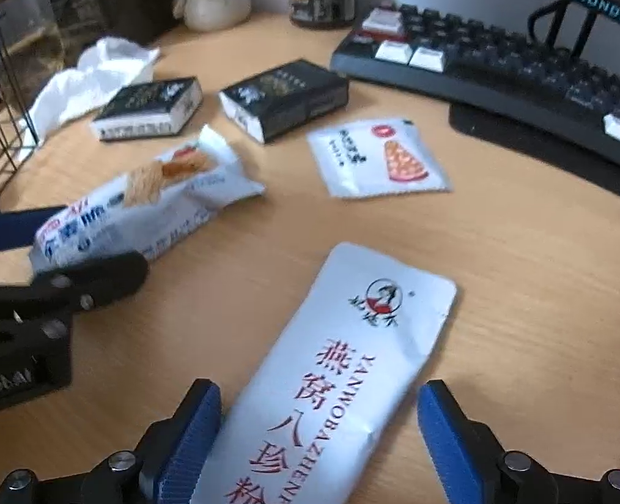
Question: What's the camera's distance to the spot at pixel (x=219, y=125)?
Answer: Around 0.219 meters

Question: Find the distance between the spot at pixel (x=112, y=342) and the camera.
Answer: Around 0.137 meters

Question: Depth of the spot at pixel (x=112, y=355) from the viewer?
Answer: Around 0.133 meters

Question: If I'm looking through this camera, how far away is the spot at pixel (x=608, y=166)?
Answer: Around 0.188 meters

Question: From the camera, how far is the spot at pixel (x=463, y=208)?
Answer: Around 0.169 meters

